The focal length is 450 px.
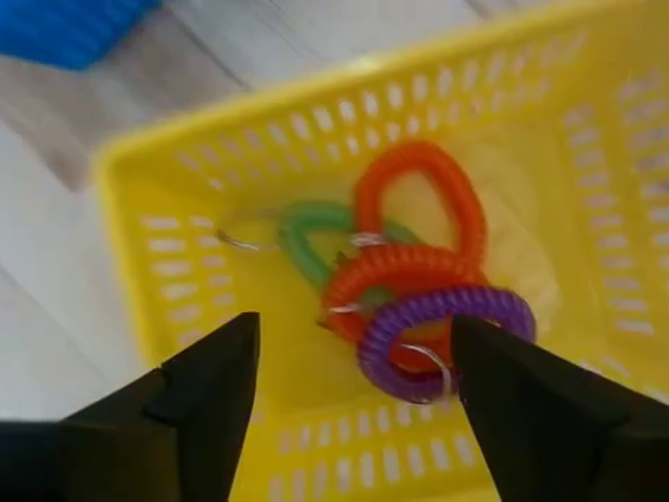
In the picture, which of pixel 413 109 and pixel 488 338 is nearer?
pixel 488 338

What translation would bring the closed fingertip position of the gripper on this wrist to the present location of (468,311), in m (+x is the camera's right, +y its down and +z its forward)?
(0.033, -0.001, 0.023)

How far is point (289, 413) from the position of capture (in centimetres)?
16.9

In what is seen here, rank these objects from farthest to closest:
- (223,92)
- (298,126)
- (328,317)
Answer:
(223,92), (328,317), (298,126)

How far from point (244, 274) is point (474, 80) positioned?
0.326 ft

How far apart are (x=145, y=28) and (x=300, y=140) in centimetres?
9.1

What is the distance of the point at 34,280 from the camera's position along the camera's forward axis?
17.7 cm

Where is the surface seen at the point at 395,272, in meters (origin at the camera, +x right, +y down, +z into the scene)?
(0.018, 0.007, 0.139)

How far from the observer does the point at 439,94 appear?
0.428 feet

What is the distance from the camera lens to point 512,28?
0.109 meters

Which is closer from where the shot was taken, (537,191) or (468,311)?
(468,311)

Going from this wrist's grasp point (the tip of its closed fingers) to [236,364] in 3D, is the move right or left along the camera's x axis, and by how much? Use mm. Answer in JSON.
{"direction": "left", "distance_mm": 23}

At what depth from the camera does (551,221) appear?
0.162m

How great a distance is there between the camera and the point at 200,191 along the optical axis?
0.483 ft

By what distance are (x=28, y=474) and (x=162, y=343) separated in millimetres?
87

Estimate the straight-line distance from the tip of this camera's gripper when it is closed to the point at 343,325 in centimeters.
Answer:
3.7

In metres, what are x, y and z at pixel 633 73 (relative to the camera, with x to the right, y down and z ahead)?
(0.080, -0.047, 0.124)

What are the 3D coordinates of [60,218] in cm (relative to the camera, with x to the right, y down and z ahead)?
(-11.1, -1.3, 17.6)

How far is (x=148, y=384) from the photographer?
6.6 cm

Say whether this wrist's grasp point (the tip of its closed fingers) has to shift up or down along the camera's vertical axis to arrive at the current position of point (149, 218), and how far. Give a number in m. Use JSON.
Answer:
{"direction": "up", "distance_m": 0.028}

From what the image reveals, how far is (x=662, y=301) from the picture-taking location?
0.139 m

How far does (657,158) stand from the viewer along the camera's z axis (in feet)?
0.414

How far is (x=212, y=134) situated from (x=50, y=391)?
0.135 meters

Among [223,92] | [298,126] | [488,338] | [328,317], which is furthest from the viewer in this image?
[223,92]

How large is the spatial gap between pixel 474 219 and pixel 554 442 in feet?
0.307

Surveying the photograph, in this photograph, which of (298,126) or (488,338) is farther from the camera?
(298,126)

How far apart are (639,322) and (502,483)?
0.305 feet
